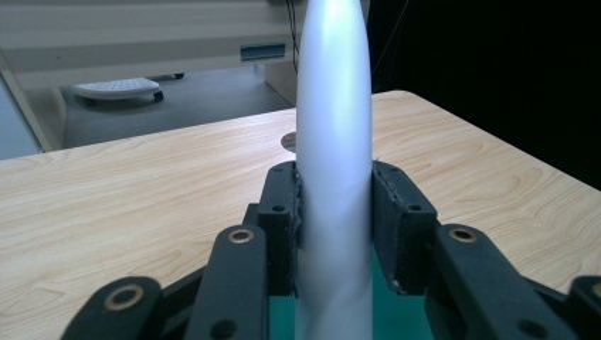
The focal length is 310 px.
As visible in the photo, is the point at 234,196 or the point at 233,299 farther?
the point at 234,196

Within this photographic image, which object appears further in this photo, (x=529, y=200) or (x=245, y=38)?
(x=245, y=38)

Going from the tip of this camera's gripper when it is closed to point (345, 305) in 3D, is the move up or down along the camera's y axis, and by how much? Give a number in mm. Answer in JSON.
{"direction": "down", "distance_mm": 33}

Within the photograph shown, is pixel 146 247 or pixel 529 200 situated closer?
pixel 146 247

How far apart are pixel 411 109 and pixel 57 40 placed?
1.18 m

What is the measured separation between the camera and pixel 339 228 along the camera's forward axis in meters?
0.09

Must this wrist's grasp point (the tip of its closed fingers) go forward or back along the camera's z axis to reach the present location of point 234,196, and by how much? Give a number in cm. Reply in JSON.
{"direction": "forward", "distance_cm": 17.1}

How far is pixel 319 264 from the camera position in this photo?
0.09 metres

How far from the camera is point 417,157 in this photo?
1.169 ft

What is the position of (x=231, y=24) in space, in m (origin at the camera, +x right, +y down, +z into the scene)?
(-0.280, -0.592, 1.245)

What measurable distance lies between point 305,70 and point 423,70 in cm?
122.9

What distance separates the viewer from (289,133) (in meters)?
0.38

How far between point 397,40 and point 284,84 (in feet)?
2.58

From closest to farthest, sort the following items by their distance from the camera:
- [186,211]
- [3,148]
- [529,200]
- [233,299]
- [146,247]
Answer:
[233,299] < [146,247] < [186,211] < [529,200] < [3,148]

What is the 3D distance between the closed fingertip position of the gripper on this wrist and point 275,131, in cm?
28.0

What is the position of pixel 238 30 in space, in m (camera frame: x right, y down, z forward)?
(-0.257, -0.580, 1.271)

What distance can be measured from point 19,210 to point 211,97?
169.4cm

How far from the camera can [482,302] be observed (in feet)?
0.17

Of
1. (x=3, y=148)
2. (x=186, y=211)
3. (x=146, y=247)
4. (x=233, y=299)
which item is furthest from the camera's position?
(x=3, y=148)

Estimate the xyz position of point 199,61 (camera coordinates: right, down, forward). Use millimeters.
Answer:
(-422, -452, 1275)

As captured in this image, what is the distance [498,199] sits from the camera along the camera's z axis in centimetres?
30.6

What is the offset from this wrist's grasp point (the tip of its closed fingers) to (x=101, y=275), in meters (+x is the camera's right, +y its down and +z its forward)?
(-0.147, 0.065, 0.098)

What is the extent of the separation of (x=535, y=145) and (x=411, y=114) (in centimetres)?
67.6

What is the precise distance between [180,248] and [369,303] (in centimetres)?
18.0

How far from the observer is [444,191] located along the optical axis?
0.31m

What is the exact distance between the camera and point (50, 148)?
1182 millimetres

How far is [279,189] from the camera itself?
3.36 inches
